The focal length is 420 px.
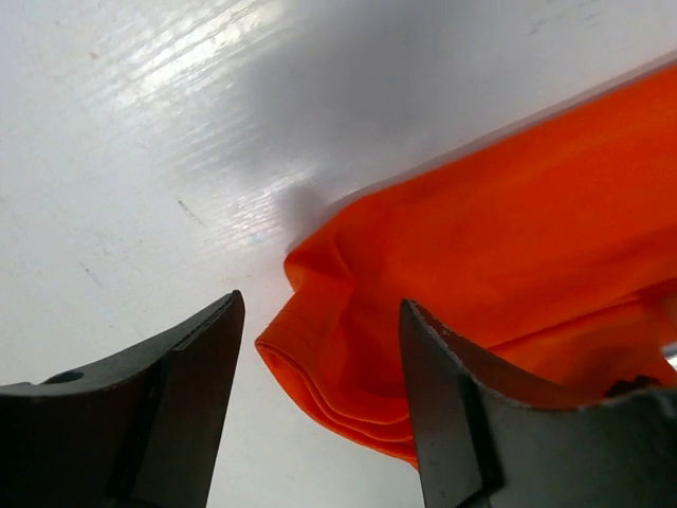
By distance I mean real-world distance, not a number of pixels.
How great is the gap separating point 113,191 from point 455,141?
0.15 metres

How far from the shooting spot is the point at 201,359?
10.6cm

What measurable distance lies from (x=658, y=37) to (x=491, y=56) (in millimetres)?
65

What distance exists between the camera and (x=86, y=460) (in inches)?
2.40

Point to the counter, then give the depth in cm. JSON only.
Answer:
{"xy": [128, 127], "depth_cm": 16.9}

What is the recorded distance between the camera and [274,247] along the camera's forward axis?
204 mm

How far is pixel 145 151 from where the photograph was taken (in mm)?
175

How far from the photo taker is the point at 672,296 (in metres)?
0.20

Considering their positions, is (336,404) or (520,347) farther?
(520,347)

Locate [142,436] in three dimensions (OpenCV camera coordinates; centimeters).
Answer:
(-3.6, 3.3, 7.5)

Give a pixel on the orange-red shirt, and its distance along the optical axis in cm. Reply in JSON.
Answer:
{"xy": [476, 265], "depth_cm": 20.6}

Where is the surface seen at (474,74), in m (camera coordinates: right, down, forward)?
(0.055, -0.073, 0.164)

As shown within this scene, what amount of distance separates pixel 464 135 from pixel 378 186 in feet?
0.14

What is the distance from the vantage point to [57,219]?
190 millimetres

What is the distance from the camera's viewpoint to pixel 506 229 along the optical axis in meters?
0.20

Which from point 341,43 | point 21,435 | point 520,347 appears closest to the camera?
point 21,435

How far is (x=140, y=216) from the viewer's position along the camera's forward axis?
0.627 ft

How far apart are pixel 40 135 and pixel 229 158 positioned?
0.08m

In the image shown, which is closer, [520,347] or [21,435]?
[21,435]
